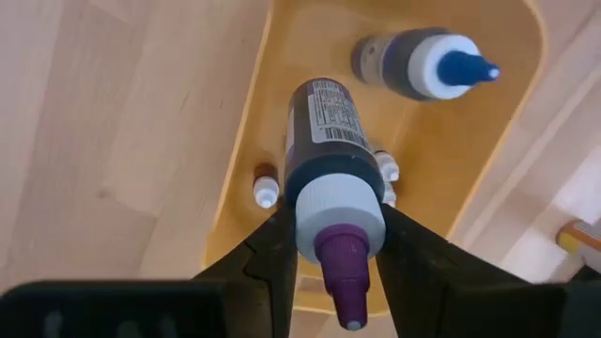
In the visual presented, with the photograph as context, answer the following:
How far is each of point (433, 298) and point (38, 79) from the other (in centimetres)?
25.4

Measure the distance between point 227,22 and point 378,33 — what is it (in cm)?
10.5

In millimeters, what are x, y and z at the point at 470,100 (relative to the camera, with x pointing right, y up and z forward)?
(109, 43, 194)

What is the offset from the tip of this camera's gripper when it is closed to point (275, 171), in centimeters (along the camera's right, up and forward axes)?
(-3.0, 1.6, 13.1)

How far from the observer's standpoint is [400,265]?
7.6 cm

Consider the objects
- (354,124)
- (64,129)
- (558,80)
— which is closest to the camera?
(354,124)

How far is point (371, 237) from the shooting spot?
0.089m

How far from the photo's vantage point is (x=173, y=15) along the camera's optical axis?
0.636 ft

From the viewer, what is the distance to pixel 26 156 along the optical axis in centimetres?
21.4

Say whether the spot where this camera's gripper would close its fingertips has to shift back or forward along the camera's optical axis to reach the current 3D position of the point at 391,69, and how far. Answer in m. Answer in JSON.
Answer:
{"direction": "forward", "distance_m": 0.052}

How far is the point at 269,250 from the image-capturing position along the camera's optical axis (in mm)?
69

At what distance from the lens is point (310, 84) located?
0.497 ft

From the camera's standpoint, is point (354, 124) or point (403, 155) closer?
point (354, 124)

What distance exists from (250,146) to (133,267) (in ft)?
0.486

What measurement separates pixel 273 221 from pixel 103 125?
0.188 m

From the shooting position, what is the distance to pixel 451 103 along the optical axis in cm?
20.7

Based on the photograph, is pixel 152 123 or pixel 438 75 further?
pixel 152 123

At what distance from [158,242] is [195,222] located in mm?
37

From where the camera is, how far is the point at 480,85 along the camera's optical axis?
18.8 centimetres

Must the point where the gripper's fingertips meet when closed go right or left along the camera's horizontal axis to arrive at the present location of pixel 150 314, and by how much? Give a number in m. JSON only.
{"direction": "left", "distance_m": 0.028}

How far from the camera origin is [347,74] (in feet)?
0.729

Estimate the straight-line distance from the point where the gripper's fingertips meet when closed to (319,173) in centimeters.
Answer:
2.0

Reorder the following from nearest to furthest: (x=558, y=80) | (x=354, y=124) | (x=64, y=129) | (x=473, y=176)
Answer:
1. (x=354, y=124)
2. (x=473, y=176)
3. (x=64, y=129)
4. (x=558, y=80)

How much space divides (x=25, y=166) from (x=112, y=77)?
0.094 m

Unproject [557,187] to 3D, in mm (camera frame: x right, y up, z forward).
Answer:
(248, -18, 290)

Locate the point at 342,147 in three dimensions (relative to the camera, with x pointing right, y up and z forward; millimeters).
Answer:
(14, 7, 103)
